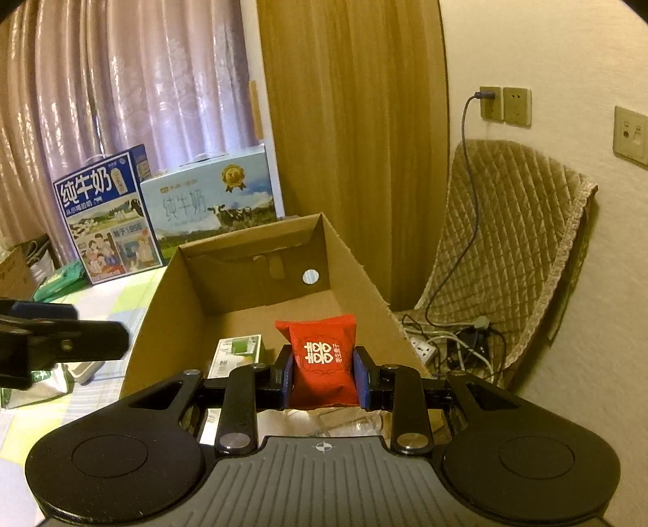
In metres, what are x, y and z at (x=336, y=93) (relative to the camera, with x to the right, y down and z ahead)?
(0.032, -0.456, 0.639)

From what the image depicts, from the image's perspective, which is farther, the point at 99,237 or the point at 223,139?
the point at 223,139

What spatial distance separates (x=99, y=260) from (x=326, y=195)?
599 millimetres

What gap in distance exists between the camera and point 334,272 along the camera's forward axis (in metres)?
0.416

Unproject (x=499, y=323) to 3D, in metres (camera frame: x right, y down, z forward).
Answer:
(0.412, 0.101, 0.620)

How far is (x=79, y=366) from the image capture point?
33.7cm

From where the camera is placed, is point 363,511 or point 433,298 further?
point 433,298

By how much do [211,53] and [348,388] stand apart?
158.2cm

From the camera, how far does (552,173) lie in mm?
411

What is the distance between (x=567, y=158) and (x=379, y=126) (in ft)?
1.555

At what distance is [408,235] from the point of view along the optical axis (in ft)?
2.972

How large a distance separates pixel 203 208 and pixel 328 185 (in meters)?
0.331

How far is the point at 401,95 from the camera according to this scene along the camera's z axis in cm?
67.4

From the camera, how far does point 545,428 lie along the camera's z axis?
5.0 cm

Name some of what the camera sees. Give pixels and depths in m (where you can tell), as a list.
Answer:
- red candy packet [322,357]: 0.130 m
- open cardboard box [170,308]: 0.317 m
- padded chair [510,243]: 0.557 m
- power strip [425,349]

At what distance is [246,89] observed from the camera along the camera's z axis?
3.981 feet

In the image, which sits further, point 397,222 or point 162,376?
point 397,222

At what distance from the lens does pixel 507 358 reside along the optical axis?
22.50 inches
